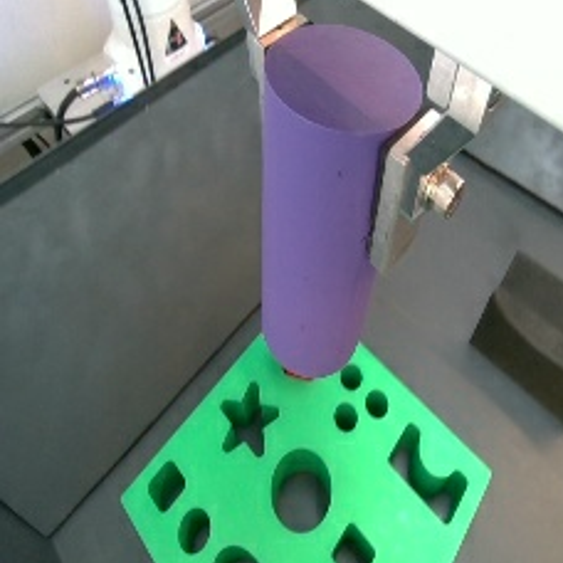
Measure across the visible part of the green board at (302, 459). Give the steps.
True span: about 28.9 cm
Edges: (154, 459), (477, 459)
Apparent span = 477 - 154 = 323 px
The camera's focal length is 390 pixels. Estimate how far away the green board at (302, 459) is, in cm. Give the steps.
Distance = focal length * true span / apparent span = 390 * 28.9 / 323 = 34.9 cm
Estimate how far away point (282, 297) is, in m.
0.175
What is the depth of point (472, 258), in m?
0.514
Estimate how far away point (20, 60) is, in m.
0.705
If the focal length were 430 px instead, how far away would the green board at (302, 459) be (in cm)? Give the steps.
Distance = focal length * true span / apparent span = 430 * 28.9 / 323 = 38.5 cm
